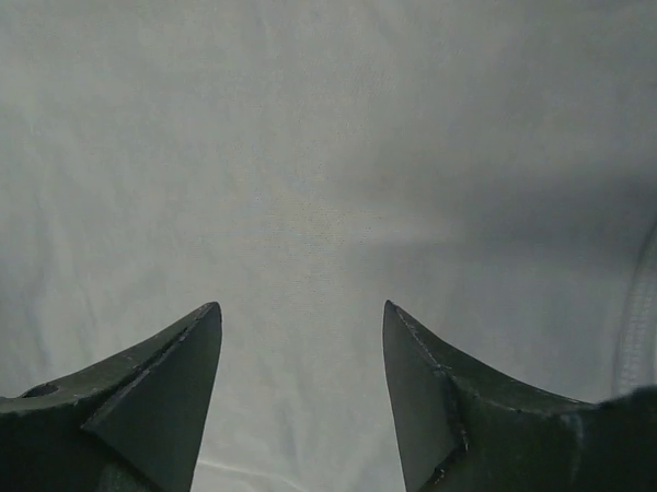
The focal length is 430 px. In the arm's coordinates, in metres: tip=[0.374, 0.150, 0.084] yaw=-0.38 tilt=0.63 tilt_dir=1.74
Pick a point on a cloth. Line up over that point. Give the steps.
Cloth: at (302, 163)
Spot straight below the gripper: (357, 251)
Gap right in the picture ≈ -0.027 m
Gap up in the picture ≈ 0.042 m
Picture right, in the arm's axes = (cos(yaw), sin(yaw)) = (cos(-0.38), sin(-0.38)) = (0.929, -0.371)
Picture up, in the arm's axes = (-sin(yaw), cos(yaw)) = (0.371, 0.929)
Move = gap right × picture right + gap up × picture up = -0.027 × (0.929, -0.371) + 0.042 × (0.371, 0.929) = (-0.010, 0.049) m
New position = tip + move = (0.374, 0.150) + (-0.010, 0.049) = (0.364, 0.199) m
Length of the move = √((-0.010)² + 0.049²) = 0.050 m
Lined up before the move (within 0.02 m)? 0.050 ≥ 0.02, so no
